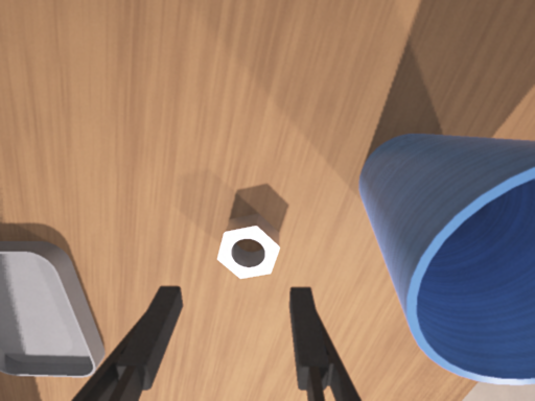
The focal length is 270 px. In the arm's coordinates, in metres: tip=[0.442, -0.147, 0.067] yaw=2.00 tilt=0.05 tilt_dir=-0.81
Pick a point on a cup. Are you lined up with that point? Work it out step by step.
Cup: at (473, 261)
Spot straight below the gripper: (258, 192)
Offset right in the picture ≈ 0.120 m
Offset up in the picture ≈ -0.015 m
Picture right, in the arm's axes = (cos(yaw), sin(yaw)) = (cos(2.00), sin(2.00)) = (-0.416, 0.909)
Picture up, in the arm's axes = (-sin(yaw), cos(yaw)) = (-0.909, -0.416)
Move = offset right × picture right + offset up × picture up = 0.120 × (-0.416, 0.909) + (-0.015) × (-0.909, -0.416) = (-0.036, 0.115) m
Target = tip + move = (0.442, -0.147) + (-0.036, 0.115) = (0.406, -0.032) m
Distance to move = √((-0.036)² + 0.115²) = 0.121 m
Lined up (within 0.02 m)? 0.121 ≥ 0.02, so no
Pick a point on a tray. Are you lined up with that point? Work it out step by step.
Tray: at (44, 314)
Spot straight below the gripper: (258, 192)
Offset right in the picture ≈ -0.193 m
Offset up in the picture ≈ -0.124 m
Picture right, in the arm's axes = (cos(yaw), sin(yaw)) = (cos(2.00), sin(2.00)) = (-0.416, 0.909)
Picture up, in the arm's axes = (-sin(yaw), cos(yaw)) = (-0.909, -0.416)
Move = offset right × picture right + offset up × picture up = -0.193 × (-0.416, 0.909) + (-0.124) × (-0.909, -0.416) = (0.193, -0.124) m
Target = tip + move = (0.442, -0.147) + (0.193, -0.124) = (0.635, -0.271) m
Distance to move = √(0.193² + (-0.124)²) = 0.229 m
Lined up (within 0.02 m)? 0.229 ≥ 0.02, so no
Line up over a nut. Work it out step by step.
Nut: at (246, 258)
Spot straight below the gripper: (258, 192)
Offset right in the picture ≈ -0.008 m
Offset up in the picture ≈ -0.049 m
Picture right, in the arm's axes = (cos(yaw), sin(yaw)) = (cos(2.00), sin(2.00)) = (-0.416, 0.909)
Picture up, in the arm's axes = (-sin(yaw), cos(yaw)) = (-0.909, -0.416)
Move = offset right × picture right + offset up × picture up = -0.008 × (-0.416, 0.909) + (-0.049) × (-0.909, -0.416) = (0.048, 0.013) m
Target = tip + move = (0.442, -0.147) + (0.048, 0.013) = (0.490, -0.134) m
Distance to move = √(0.048² + 0.013²) = 0.050 m
Lined up already (within 0.02 m)? 0.050 ≥ 0.02, so no
